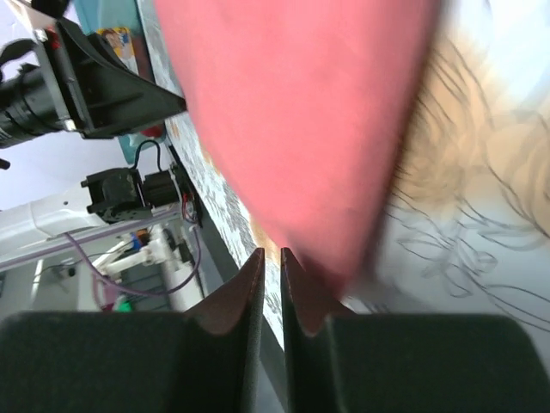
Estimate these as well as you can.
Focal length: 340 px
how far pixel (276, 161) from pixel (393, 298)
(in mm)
Around 70 mm.

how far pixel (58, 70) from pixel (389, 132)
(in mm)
Around 321 mm.

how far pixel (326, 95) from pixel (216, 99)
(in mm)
Around 103 mm.

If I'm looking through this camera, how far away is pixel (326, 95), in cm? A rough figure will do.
It's about 10 cm away.

